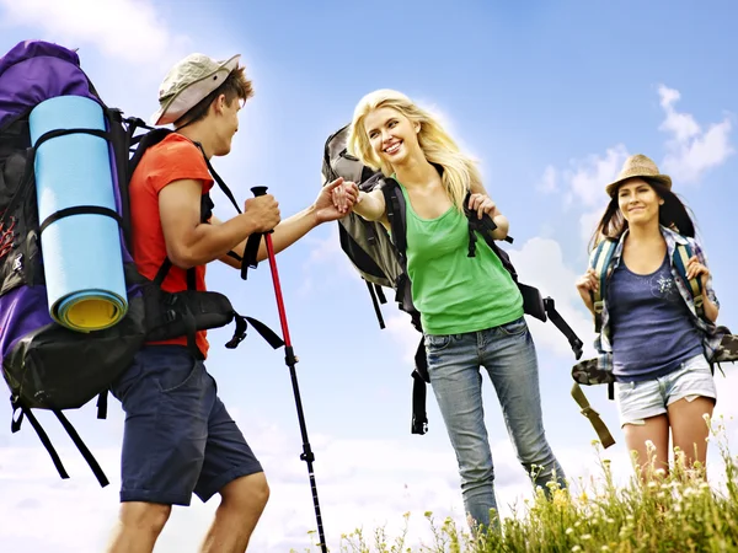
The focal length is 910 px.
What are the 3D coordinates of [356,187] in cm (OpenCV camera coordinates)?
(-10, -66, 676)

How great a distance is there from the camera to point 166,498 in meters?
5.02

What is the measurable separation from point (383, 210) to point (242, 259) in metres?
1.48

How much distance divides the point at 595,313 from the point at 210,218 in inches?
154

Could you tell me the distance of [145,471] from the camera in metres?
4.99

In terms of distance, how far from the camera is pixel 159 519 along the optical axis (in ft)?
16.6

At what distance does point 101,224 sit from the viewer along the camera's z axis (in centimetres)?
524

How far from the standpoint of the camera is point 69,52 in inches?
248

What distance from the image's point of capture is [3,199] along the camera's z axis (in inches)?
224

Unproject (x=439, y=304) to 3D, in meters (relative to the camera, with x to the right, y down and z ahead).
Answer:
(0.53, 0.21, 6.76)

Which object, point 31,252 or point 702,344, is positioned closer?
point 31,252

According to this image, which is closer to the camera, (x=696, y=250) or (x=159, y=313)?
(x=159, y=313)

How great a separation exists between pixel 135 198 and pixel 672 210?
5238 mm

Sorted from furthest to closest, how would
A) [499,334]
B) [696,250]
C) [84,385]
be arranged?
[696,250]
[499,334]
[84,385]

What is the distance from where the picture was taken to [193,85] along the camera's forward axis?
5.96 meters

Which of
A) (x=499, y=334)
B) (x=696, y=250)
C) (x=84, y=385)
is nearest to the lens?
(x=84, y=385)

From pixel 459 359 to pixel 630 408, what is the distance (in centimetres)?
212

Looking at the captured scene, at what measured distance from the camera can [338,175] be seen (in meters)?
8.26

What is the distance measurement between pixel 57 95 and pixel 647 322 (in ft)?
16.9

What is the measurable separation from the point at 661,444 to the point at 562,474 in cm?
130

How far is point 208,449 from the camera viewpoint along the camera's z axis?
5527mm

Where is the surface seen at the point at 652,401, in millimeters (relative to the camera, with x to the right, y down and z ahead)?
(2436, 1073, 7797)
